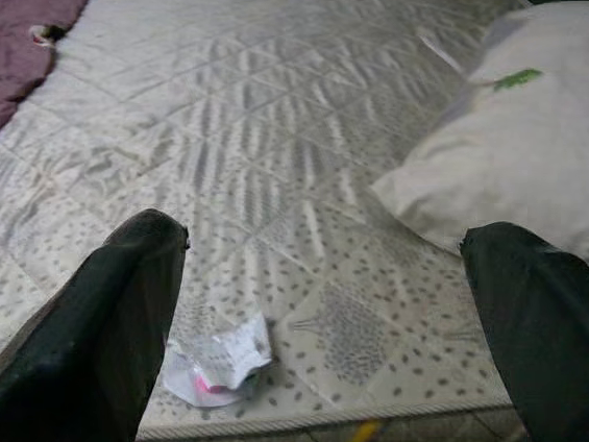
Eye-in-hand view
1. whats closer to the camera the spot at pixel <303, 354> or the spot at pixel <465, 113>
spot at pixel <303, 354>
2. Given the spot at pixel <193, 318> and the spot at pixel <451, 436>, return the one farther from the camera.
spot at pixel <193, 318>
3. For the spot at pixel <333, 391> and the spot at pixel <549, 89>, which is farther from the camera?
spot at pixel <549, 89>
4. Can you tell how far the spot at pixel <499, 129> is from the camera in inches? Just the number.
16.9
